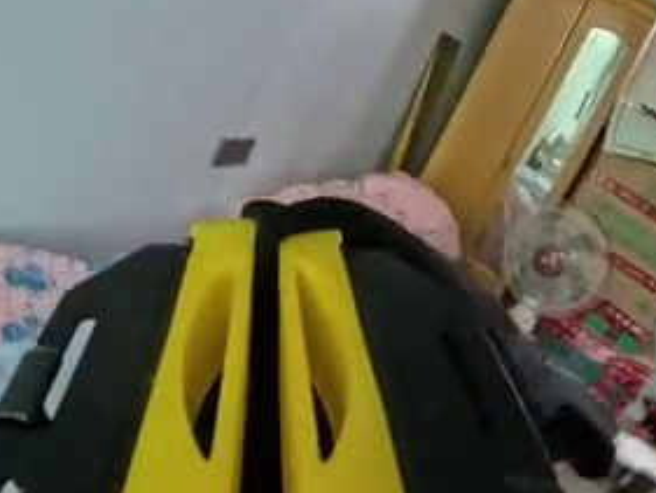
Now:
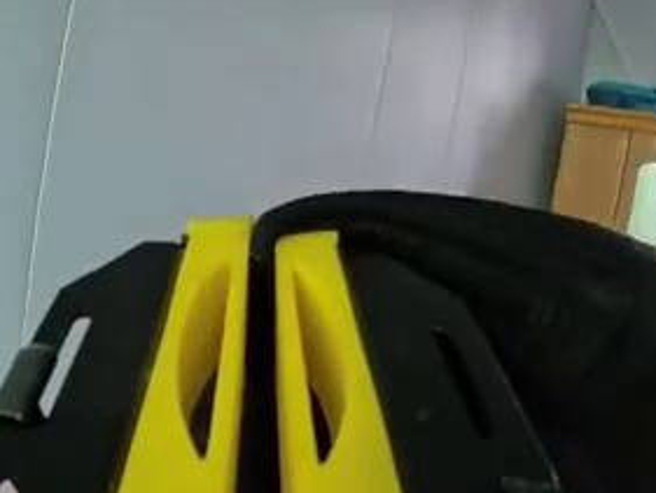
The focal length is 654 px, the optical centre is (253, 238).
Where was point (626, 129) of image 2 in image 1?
out of view
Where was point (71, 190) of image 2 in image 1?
out of view
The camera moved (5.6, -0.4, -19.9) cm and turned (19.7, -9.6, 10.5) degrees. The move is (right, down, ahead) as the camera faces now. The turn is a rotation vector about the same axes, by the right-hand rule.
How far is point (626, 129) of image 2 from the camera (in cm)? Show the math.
Same point in image 1: out of view, so can't triangulate
Depth ~ 335.3 cm
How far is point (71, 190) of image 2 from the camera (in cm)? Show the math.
Same point in image 1: out of view, so can't triangulate
Depth ~ 145.9 cm
